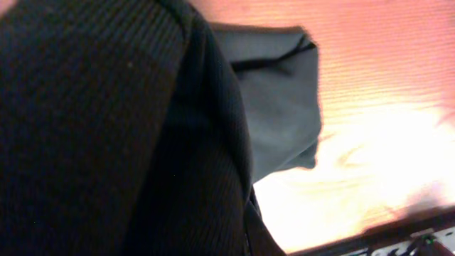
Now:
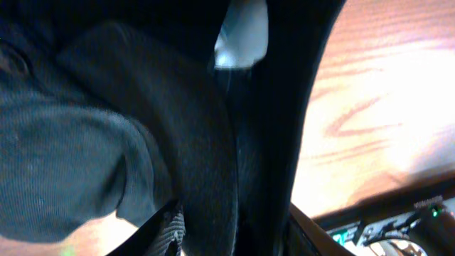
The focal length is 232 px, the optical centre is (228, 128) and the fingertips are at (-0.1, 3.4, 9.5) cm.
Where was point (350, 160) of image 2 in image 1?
[355, 188]
